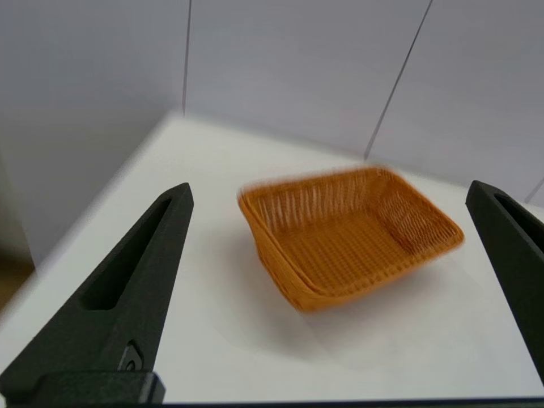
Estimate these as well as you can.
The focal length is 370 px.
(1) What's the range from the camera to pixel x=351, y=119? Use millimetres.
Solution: about 698 mm
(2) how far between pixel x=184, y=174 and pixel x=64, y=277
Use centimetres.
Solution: about 22.9 cm
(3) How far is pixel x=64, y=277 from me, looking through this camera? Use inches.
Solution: about 15.9 in
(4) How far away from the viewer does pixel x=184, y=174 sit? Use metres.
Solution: about 0.578 m
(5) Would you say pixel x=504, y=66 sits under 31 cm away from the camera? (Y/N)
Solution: N
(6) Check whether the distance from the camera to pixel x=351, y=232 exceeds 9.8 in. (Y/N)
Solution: Y
